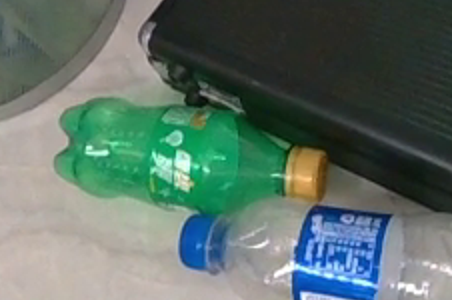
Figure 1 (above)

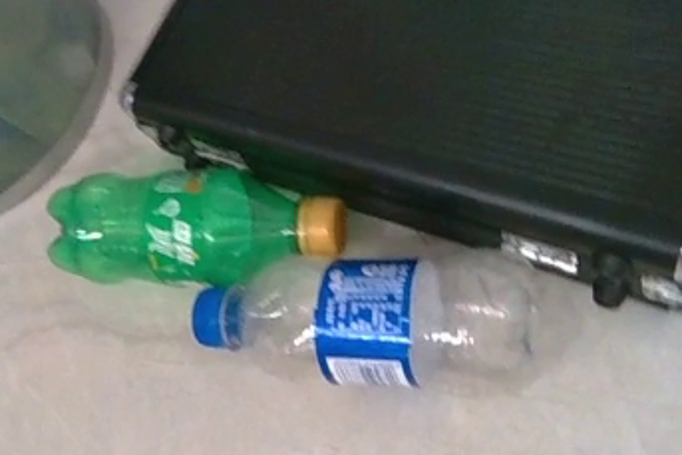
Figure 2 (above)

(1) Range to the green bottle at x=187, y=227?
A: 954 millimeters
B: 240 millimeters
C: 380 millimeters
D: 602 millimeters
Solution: C
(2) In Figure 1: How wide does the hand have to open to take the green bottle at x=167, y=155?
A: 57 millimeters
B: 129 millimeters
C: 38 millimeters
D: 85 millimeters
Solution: A
